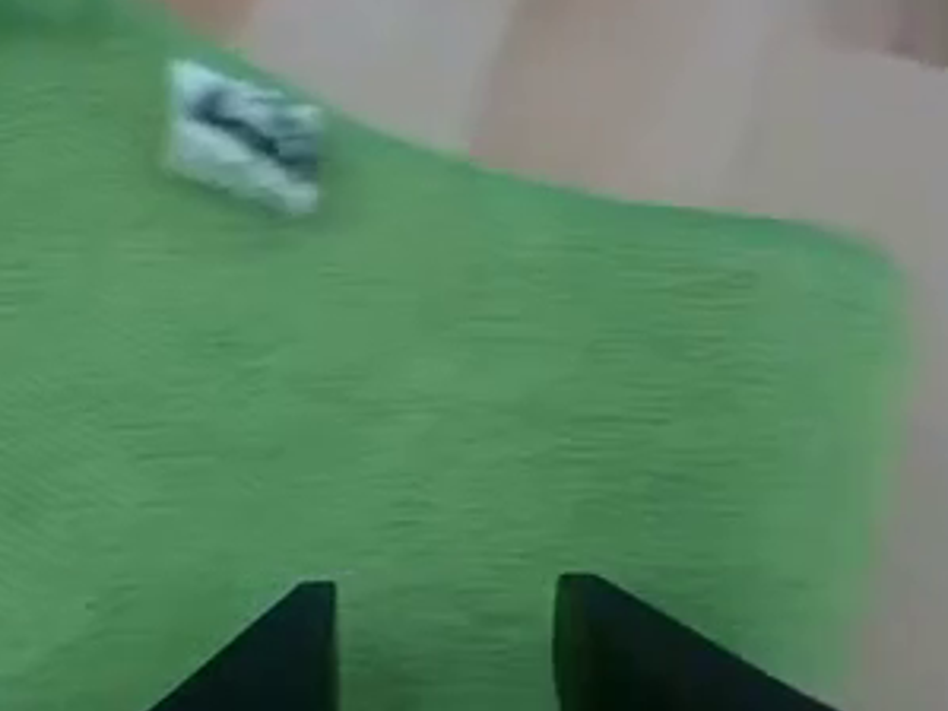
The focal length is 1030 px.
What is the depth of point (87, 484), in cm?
13.6
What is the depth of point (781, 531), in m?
0.133
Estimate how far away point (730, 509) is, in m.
0.134
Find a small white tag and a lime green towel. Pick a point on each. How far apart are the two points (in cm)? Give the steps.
Small white tag: pixel (242, 128), depth ≈ 15.5 cm
Lime green towel: pixel (71, 401), depth ≈ 14.2 cm
Gap across the image ≈ 4.7 cm
Depth gap = 15.5 - 14.2 = 1.3 cm
Total distance = sqrt(gap across the image^2 + depth gap^2) = sqrt(4.7^2 + 1.3^2) = 4.9 cm
